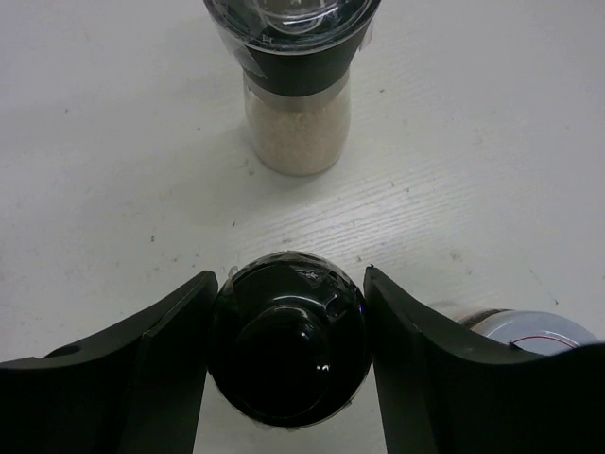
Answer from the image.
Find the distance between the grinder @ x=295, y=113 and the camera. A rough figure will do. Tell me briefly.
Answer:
That's 17 centimetres.
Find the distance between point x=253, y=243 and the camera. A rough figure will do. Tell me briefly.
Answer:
That's 24 centimetres.
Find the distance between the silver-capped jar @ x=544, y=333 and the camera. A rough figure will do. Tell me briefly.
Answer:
That's 13 centimetres.
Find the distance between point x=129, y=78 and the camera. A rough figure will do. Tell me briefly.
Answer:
That's 26 centimetres.
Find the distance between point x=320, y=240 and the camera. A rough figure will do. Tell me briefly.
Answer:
That's 24 centimetres.
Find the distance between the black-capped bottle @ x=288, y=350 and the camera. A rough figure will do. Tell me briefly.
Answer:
That's 10 centimetres.
